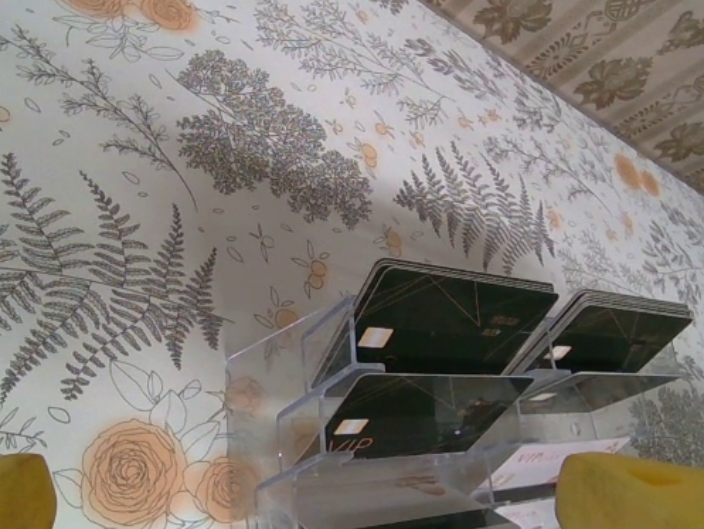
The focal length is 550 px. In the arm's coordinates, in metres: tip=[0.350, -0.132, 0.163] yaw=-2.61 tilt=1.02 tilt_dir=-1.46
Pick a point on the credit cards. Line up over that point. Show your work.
Credit cards: at (452, 316)
Where the gripper would land: (111, 507)
Error right in the image: about 0.082 m
Error up in the image: about 0.059 m
Image right, in the arm's axes = (cos(yaw), sin(yaw)) = (cos(-2.61), sin(-2.61)) = (-0.862, -0.507)
Image up, in the arm's axes = (-sin(yaw), cos(yaw)) = (0.507, -0.862)
Move = error right * image right + error up * image up = 0.082 * (-0.862, -0.507) + 0.059 * (0.507, -0.862) = (-0.041, -0.092) m
New position = tip + move = (0.350, -0.132) + (-0.041, -0.092) = (0.309, -0.224) m
Length of the move = sqrt((-0.041)^2 + (-0.092)^2) = 0.101 m
Lined up before the move (within 0.02 m)? 0.101 >= 0.02, so no
